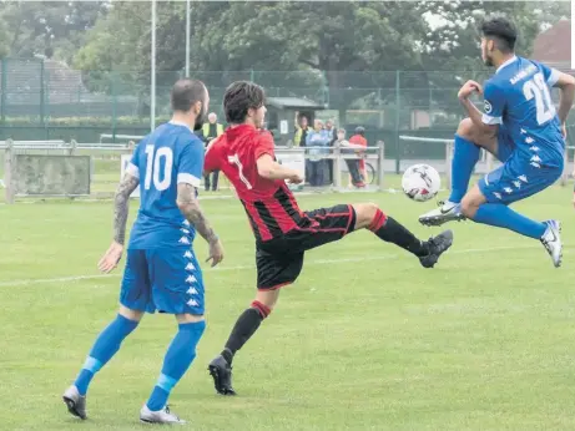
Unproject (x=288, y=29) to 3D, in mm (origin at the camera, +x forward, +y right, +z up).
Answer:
(68011, 58, 8661)

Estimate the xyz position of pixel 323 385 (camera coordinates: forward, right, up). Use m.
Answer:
(9.15, 0.23, -1.06)

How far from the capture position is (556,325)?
11773 mm

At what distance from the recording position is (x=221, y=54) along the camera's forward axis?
69.5 meters

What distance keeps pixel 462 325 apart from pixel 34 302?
163 inches

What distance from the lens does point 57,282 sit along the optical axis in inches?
600

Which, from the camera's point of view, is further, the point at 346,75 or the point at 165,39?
the point at 165,39

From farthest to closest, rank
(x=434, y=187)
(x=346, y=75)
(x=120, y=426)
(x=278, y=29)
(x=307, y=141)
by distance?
(x=278, y=29), (x=346, y=75), (x=307, y=141), (x=434, y=187), (x=120, y=426)

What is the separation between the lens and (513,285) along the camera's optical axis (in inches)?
582

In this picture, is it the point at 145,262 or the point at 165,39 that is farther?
the point at 165,39

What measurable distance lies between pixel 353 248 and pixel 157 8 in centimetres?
6191

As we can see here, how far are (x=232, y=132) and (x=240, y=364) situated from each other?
1970 millimetres

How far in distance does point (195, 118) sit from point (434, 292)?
267 inches

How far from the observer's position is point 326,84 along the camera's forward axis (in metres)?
55.8

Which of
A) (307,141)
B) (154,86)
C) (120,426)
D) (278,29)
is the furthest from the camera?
(278,29)

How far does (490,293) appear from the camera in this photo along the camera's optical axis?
46.3ft

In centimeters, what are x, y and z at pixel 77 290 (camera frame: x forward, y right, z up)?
(1445, -206, -74)

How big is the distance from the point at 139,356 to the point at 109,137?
41548 mm

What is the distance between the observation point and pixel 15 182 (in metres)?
29.5

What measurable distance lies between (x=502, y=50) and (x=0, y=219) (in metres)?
15.5

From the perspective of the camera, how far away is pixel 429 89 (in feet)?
173

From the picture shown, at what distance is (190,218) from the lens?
7.68 metres

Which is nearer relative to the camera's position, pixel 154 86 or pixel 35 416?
pixel 35 416
